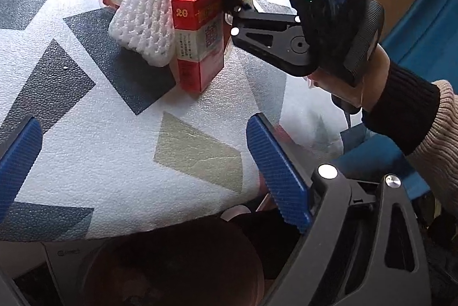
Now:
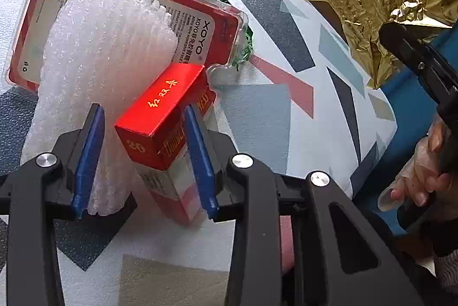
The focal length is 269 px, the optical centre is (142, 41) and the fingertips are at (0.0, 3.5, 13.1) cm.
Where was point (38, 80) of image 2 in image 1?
[122, 1]
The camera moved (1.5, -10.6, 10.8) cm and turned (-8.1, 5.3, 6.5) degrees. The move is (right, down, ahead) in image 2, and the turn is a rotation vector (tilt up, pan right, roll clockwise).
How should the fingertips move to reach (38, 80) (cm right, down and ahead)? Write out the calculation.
Match in image 1: (122, 1)
Lens distortion: small
With the camera's turn undone = (122, 1) rotated by (8.1, -5.3, -6.5) degrees = (89, -36)
Shift in y = -36 - 80 = -116 px
Pixels from centre = -36 - 41 = -77 px
Depth = (focal length × move down - pixels from centre × move ahead) / shift = (269 × (-10.6) - (-77) × 10.8) / (-116) = (-2851.4 - (-831.6)) / (-116) = -2019.8 / (-116) = 17.4 cm
Right of the camera ≈ -7.2 cm
Down from the camera ≈ 2.7 cm
From the fingertips = (right, down, depth) - fingertips = (-7.2, 2.7, 17.4) - (0.0, 3.5, 13.1) = (-7.2, -0.8, 4.3) cm
If I closed now, would that point be between the fingertips? no
